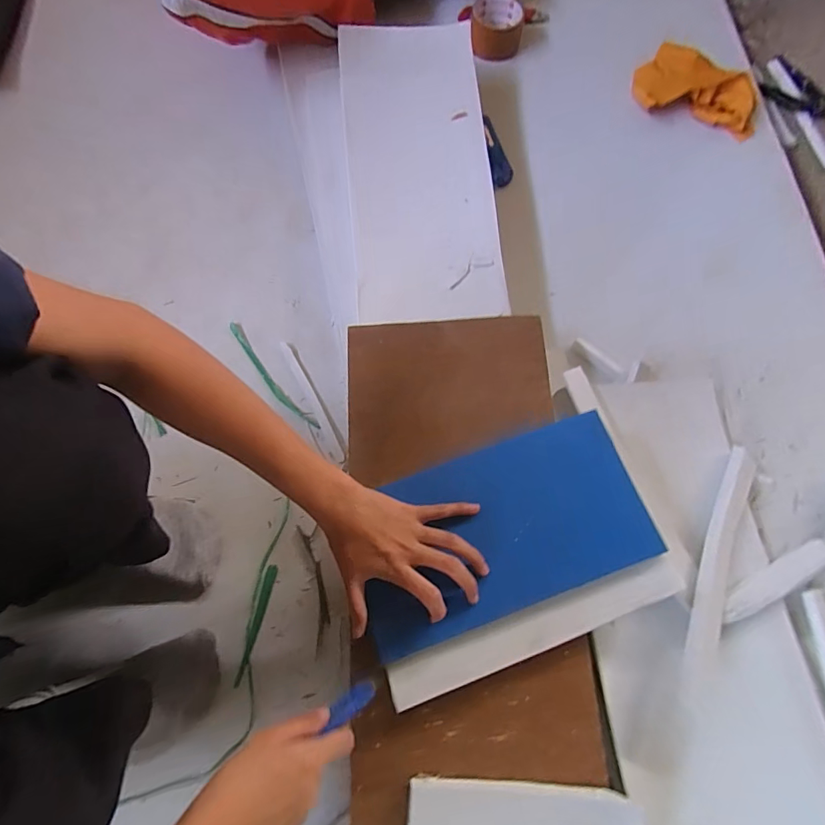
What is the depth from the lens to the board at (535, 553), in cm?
43.2
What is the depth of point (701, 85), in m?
0.687
